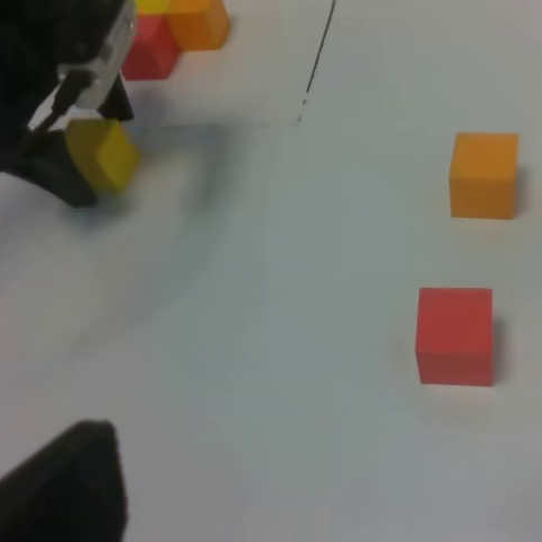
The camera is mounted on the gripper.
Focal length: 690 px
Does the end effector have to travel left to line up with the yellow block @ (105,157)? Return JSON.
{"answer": true}
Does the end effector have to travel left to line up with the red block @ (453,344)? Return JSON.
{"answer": false}
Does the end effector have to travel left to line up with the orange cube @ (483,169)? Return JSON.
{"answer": false}
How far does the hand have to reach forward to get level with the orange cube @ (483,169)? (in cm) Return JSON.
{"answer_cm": 32.0}
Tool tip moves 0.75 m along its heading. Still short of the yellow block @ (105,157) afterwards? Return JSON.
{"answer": false}
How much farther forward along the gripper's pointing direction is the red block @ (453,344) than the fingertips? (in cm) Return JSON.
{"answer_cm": 21.8}
